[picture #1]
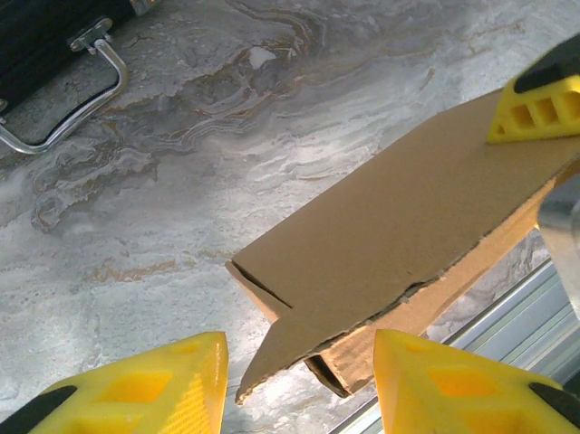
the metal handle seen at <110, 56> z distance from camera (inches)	10
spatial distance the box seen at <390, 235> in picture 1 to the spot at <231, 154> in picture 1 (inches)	8
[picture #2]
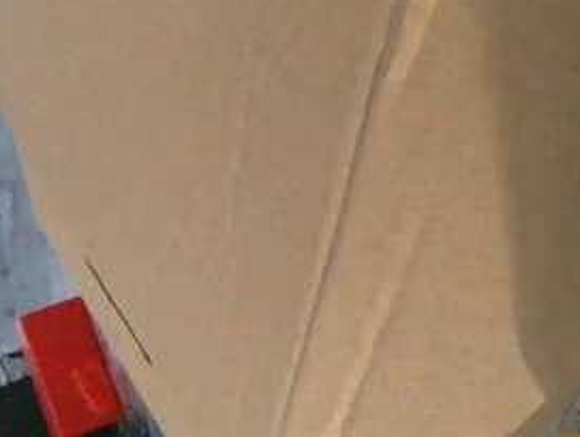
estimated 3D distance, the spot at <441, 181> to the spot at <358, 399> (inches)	2
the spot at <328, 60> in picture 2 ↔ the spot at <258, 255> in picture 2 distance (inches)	2
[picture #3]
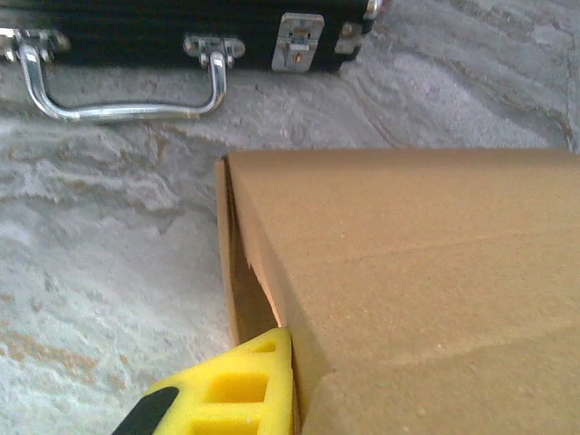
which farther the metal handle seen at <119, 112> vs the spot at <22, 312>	metal handle seen at <119, 112>
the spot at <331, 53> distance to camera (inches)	9
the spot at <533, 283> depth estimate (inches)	4
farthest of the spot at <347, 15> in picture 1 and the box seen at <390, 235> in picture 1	spot at <347, 15> in picture 1
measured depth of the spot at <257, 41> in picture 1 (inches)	12
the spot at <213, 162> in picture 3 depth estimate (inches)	8
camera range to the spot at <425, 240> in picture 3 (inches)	4
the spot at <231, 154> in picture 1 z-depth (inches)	12
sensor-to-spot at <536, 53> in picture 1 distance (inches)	13
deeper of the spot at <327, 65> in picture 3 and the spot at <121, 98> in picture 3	spot at <327, 65> in picture 3
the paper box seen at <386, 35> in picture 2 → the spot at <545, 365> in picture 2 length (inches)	2
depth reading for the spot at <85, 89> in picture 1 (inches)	11
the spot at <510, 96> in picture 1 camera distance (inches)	5
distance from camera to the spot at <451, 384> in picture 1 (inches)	3
